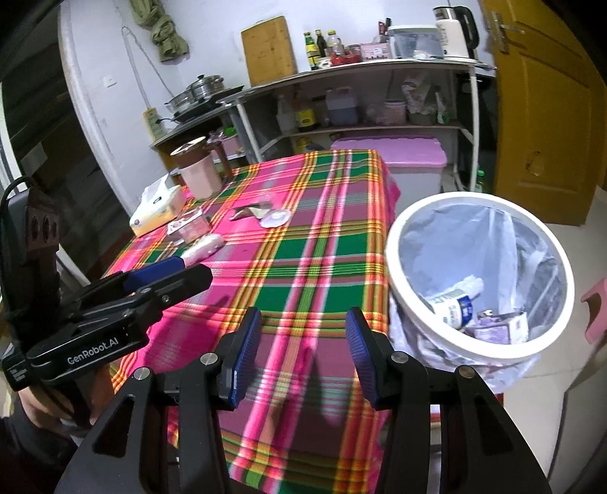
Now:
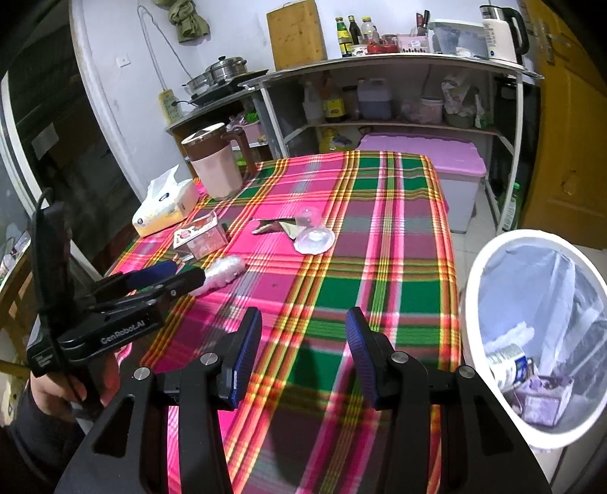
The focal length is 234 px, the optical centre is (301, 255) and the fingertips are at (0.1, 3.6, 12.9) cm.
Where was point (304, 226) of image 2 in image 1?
[268, 209]
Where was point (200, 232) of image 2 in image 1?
[189, 221]
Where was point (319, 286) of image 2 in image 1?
[277, 246]
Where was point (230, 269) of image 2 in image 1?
[212, 242]
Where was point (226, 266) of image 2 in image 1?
[209, 240]
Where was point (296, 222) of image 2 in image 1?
[261, 206]
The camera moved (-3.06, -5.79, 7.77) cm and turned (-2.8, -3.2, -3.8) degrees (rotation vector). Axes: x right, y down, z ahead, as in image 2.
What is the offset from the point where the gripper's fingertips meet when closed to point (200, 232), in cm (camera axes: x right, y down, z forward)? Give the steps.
Same point in image 1: (189, 221)
Lens distortion: too large to triangulate
Estimated depth ≈ 30.0 cm
Right of the camera ≈ -14.0 cm
Down from the camera ≈ -3.2 cm
Offset = (right, down, depth) - fingertips = (-14.0, -3.2, 30.0) - (0.1, 3.6, 12.9) = (-14.1, -6.8, 17.1) cm
Is that point where the fingertips would close? no
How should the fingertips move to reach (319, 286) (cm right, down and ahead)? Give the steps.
Same point in image 1: (277, 246)
Lens distortion: small
Corrected for the turn = (277, 246) rotated by (2.8, 3.2, 3.8) degrees = (291, 233)
Parallax in y = 233 - 286 = -53 px
Pixels from centre = 233 - 255 = -22 px
Depth = (focal length · move down - pixels from centre · move ahead) / parallax = (234 · (-5.79) - (-22) · 7.77) / (-53) = (-1354.86 - (-170.94)) / (-53) = -1183.92 / (-53) = 22.3 cm
Right of the camera = (x - centre x) · depth / focal length = (319 - 301) · 22.3 / 234 = 1.7 cm
Down from the camera = (y - centre y) · depth / focal length = (286 - 255) · 22.3 / 234 = 3.0 cm
Offset = (right, down, depth) - fingertips = (1.7, 3.0, 22.3) - (0.1, 3.6, 12.9) = (1.6, -0.6, 9.4) cm
Is that point where the fingertips would close? no
